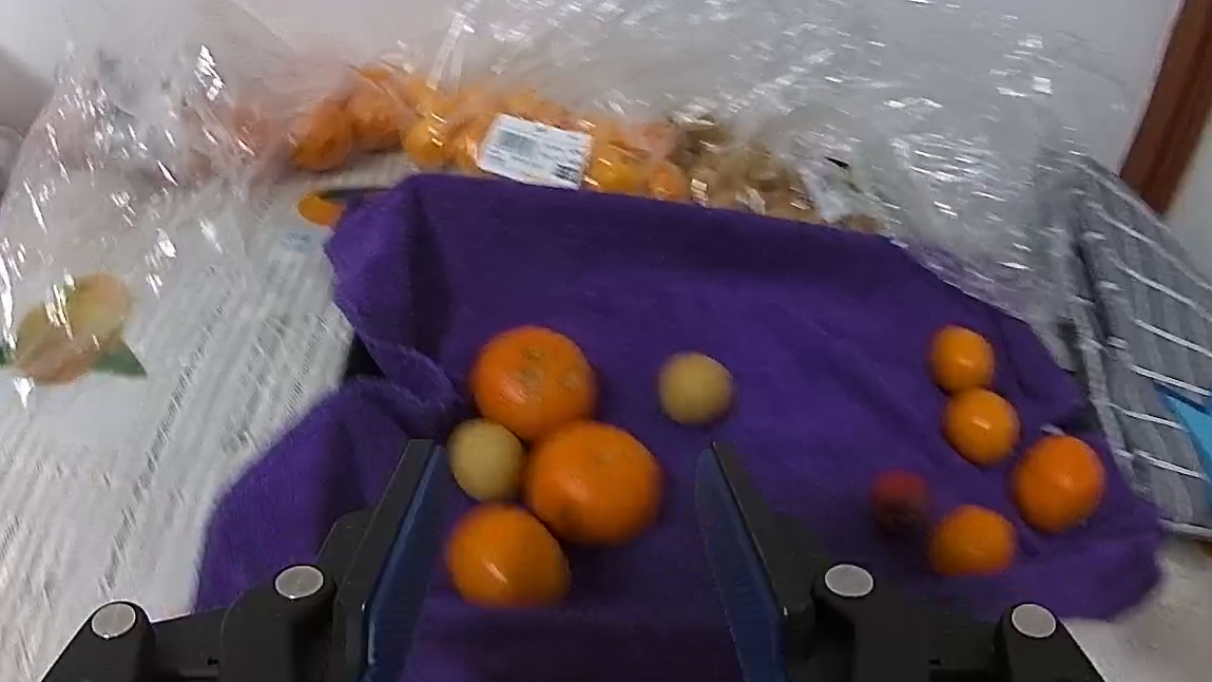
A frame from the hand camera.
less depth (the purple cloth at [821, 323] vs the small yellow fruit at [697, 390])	small yellow fruit
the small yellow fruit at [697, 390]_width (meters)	0.03
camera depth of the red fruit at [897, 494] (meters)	0.21
